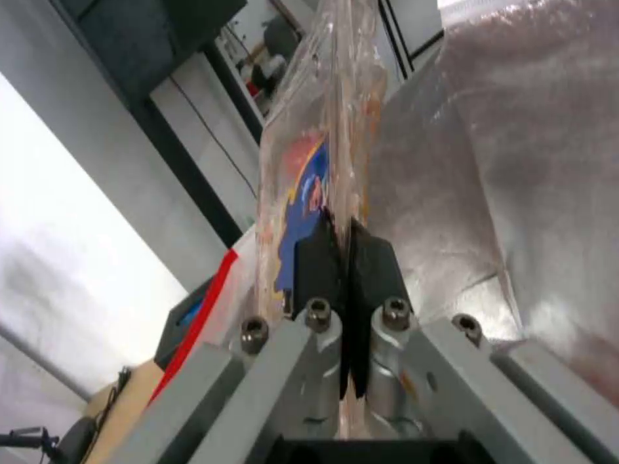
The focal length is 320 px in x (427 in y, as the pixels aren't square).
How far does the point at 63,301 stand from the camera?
89.3 centimetres

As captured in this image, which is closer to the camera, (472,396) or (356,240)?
(472,396)

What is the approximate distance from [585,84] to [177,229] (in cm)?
87.4

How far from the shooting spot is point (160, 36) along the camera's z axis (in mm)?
803

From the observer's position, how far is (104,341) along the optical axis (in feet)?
3.12

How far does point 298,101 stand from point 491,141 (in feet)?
0.53

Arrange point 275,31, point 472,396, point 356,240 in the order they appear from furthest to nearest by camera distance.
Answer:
point 275,31 → point 356,240 → point 472,396

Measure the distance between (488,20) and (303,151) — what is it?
13.1 cm

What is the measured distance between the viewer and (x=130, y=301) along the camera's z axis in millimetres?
876

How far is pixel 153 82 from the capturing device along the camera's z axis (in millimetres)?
752

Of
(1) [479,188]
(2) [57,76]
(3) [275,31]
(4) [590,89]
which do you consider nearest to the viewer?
(4) [590,89]

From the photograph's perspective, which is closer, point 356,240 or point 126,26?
point 356,240

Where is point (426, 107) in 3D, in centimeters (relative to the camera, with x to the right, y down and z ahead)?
(8.7, -7.0, 23.5)

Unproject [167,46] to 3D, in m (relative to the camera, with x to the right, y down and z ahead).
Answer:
(-0.365, -0.359, 0.813)

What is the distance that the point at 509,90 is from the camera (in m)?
0.21

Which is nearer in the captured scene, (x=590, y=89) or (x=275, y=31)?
(x=590, y=89)

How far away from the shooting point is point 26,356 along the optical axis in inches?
38.42

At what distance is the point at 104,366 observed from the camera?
39.51 inches

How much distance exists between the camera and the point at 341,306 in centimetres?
10.1

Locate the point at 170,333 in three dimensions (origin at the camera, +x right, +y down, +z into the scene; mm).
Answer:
(-316, 174, 726)

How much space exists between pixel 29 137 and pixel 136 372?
0.55m

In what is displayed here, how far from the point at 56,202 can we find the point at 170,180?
268 millimetres

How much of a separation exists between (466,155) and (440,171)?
0.83 inches
